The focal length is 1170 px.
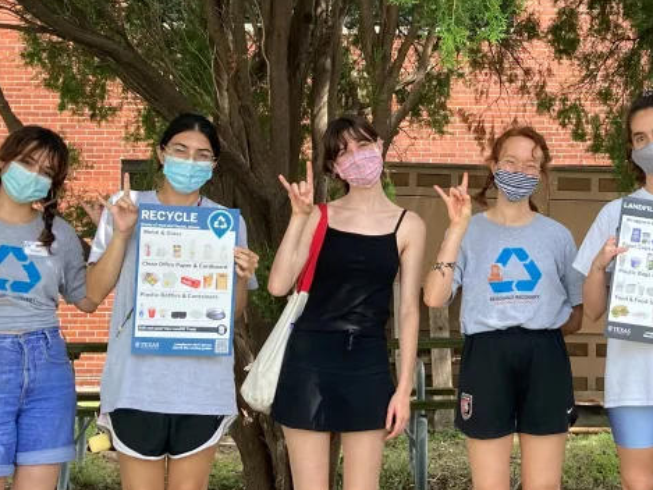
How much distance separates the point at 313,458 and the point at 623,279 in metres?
1.39

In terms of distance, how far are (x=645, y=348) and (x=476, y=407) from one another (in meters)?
0.70

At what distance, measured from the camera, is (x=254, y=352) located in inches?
264

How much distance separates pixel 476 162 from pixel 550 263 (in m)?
9.56

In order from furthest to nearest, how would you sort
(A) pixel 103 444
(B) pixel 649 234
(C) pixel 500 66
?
(C) pixel 500 66 > (A) pixel 103 444 > (B) pixel 649 234

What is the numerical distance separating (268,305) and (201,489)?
2.07 meters

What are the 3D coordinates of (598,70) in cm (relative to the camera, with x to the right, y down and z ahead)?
(196, -126, 838)

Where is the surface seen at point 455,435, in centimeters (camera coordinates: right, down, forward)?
(139, 205, 1254)

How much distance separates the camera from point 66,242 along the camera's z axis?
480 cm

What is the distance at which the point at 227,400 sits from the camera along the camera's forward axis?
15.0 feet

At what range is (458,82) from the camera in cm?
902

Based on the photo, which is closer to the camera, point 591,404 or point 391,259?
point 391,259

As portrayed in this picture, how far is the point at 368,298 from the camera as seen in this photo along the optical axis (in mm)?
4634

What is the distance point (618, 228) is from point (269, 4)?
260cm

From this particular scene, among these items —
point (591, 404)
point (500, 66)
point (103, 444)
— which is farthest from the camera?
point (591, 404)

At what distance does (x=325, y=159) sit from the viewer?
4871mm

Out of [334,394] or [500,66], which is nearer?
[334,394]

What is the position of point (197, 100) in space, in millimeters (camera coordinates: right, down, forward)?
(-706, -788, 6498)

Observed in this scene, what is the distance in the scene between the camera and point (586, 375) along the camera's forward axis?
45.7ft

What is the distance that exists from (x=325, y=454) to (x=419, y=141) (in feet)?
29.0

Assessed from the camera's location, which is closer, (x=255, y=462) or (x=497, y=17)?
(x=497, y=17)

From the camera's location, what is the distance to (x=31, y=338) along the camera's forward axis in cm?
462

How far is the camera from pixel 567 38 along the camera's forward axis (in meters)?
8.32
